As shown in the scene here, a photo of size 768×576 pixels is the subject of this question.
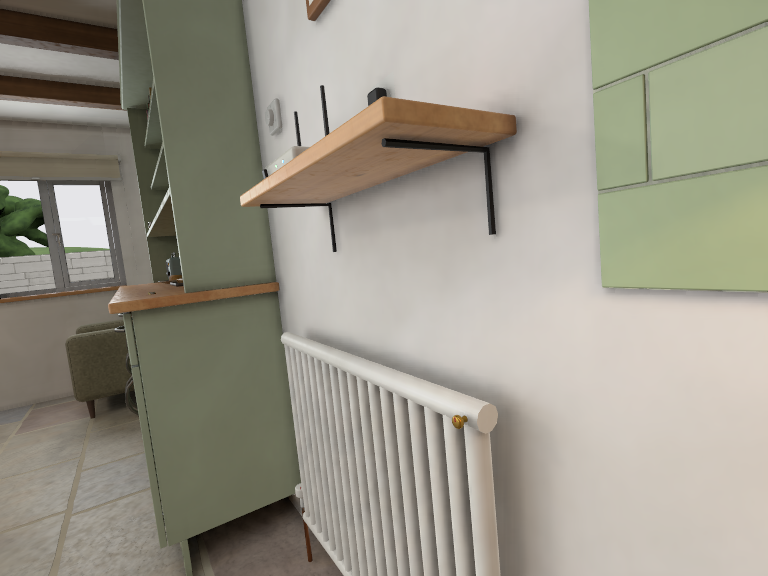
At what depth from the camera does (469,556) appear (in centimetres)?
59.1

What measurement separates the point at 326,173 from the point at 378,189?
179 mm

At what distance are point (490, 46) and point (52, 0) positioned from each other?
93.72 inches

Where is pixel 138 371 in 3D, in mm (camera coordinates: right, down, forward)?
(-724, 246, 1184)

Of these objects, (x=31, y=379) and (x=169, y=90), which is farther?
(x=31, y=379)

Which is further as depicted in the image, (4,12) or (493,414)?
(4,12)

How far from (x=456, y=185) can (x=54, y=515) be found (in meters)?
2.157

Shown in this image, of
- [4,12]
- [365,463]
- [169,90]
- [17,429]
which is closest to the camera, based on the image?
[365,463]

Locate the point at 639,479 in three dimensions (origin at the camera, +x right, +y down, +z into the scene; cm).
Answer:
(27.5, 20.6, 43.3)

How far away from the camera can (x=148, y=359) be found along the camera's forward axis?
1.195 meters

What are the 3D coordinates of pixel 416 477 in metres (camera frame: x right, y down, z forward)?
(0.054, 0.313, 0.664)

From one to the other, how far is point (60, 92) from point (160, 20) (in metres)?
2.100

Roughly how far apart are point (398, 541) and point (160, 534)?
899 mm

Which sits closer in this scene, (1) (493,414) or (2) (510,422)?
(1) (493,414)

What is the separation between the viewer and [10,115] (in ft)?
10.090

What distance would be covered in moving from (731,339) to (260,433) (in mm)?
1341

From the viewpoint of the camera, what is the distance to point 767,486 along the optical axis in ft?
1.122

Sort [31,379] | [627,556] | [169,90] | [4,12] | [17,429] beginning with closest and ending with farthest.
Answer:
[627,556]
[169,90]
[4,12]
[17,429]
[31,379]

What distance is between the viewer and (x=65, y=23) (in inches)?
79.00

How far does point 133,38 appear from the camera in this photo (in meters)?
1.901

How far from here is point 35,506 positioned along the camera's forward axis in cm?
177.1

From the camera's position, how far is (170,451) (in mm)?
1233

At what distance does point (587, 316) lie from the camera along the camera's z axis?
0.458m
